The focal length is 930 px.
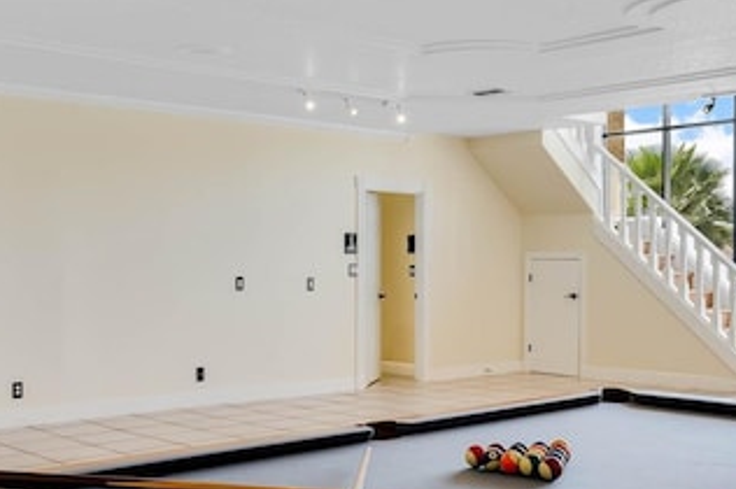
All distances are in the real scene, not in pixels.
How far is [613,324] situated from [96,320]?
17.5 ft

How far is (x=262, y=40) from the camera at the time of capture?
591 centimetres

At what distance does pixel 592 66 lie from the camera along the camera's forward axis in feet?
21.7

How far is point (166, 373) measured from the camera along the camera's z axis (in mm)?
8205

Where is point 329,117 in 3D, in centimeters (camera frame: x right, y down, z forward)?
(-35, -118, 881)

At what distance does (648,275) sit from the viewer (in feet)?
31.6

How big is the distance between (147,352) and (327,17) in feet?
12.8

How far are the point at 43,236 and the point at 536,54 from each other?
4.11 metres

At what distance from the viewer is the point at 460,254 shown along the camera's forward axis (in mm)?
10400

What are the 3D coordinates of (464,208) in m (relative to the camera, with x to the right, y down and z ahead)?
(1.09, -0.40, 10.42)

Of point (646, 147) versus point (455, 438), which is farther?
point (646, 147)

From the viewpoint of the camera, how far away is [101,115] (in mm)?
7897

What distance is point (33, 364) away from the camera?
24.6 ft

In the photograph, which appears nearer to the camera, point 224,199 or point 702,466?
point 702,466

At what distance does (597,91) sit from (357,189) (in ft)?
9.37

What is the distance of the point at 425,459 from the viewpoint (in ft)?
8.98

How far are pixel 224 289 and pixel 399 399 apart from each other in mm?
1907

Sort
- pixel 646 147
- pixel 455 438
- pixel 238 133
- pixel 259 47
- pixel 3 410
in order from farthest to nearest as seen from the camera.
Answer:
pixel 646 147 → pixel 238 133 → pixel 3 410 → pixel 259 47 → pixel 455 438

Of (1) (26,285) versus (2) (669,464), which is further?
(1) (26,285)

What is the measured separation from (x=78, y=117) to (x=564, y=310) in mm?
5563

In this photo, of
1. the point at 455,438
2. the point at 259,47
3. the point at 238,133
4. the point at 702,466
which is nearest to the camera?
the point at 702,466

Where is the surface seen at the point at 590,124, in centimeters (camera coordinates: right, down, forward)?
(224, -120, 928)

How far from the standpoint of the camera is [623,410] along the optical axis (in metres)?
3.56
